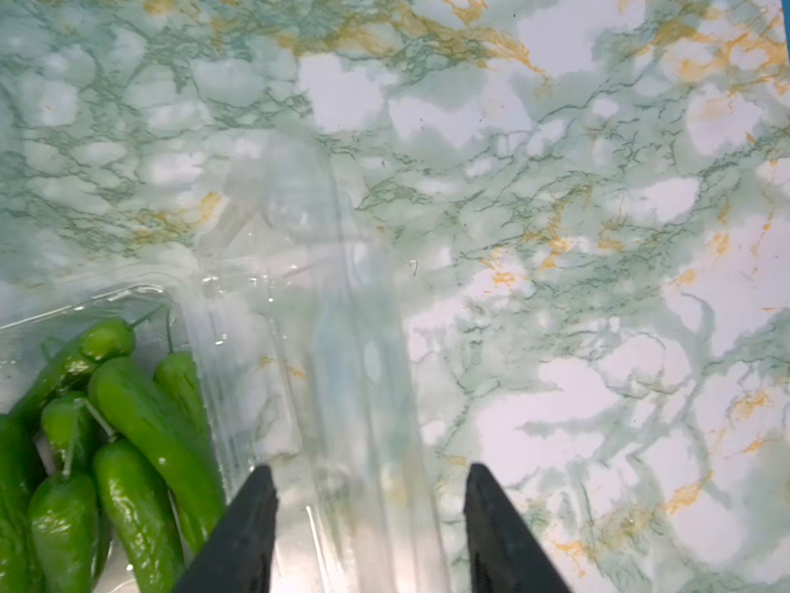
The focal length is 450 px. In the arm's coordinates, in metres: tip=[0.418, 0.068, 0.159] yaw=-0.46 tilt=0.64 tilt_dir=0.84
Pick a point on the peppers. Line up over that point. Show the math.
Peppers: at (76, 466)
Where the gripper would land: (300, 383)
Error right in the image ~ -0.092 m
Error up in the image ~ -0.023 m
Image right, in the arm's axes = (cos(yaw), sin(yaw)) = (cos(-0.46), sin(-0.46)) = (0.896, -0.444)
Image up, in the arm's axes = (-sin(yaw), cos(yaw)) = (0.444, 0.896)
Move = error right * image right + error up * image up = -0.092 * (0.896, -0.444) + (-0.023) * (0.444, 0.896) = (-0.093, 0.020) m
New position = tip + move = (0.418, 0.068) + (-0.093, 0.020) = (0.325, 0.088) m
Distance to move = sqrt((-0.093)**2 + 0.020**2) = 0.095 m
Already lined up (within 0.02 m)? 0.095 >= 0.02, so no
